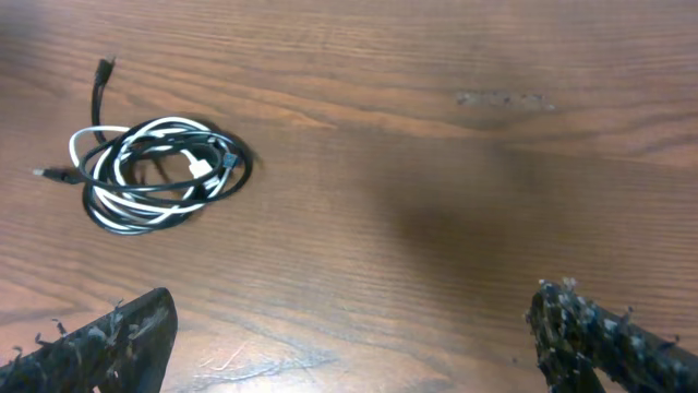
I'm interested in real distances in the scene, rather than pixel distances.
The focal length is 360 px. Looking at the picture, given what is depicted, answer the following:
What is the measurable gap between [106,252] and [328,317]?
18.9cm

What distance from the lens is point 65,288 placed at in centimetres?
27.8

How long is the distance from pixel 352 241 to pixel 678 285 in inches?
8.99

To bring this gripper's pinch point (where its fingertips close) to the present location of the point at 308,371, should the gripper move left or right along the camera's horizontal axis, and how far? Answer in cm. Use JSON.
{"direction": "left", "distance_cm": 2.6}

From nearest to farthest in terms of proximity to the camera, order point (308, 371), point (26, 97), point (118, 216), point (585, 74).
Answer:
point (308, 371), point (118, 216), point (585, 74), point (26, 97)

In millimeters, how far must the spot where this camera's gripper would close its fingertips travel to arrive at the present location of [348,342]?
168

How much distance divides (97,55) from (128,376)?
1.280ft

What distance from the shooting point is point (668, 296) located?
241 mm

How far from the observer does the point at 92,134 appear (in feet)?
1.066

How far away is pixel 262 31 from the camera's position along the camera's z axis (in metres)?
0.350

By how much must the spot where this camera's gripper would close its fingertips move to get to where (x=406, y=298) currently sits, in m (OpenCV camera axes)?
(0.044, 0.040, 0.160)

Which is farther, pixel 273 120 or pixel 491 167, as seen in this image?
pixel 273 120

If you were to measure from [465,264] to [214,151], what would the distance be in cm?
21.5

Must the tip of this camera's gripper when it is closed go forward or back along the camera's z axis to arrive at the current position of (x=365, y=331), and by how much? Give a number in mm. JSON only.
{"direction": "forward", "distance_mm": 155}

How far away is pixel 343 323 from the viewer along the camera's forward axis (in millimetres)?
253

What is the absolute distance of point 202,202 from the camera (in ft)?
0.915

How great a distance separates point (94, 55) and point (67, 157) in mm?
116

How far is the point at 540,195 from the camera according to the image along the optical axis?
272 millimetres

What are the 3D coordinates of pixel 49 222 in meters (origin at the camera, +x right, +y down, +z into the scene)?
(-0.253, 0.023, 0.299)

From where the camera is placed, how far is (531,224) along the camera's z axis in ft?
0.869

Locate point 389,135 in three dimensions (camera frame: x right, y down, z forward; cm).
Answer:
(3.7, -5.0, 30.0)

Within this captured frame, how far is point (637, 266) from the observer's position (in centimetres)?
24.9

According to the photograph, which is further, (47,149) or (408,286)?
(47,149)

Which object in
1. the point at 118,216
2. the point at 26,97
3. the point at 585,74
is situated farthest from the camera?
the point at 26,97

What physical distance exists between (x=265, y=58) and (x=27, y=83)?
24.3 centimetres

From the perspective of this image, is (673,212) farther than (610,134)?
No

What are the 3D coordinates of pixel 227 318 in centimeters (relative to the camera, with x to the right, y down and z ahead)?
(-8.7, 9.1, 26.1)
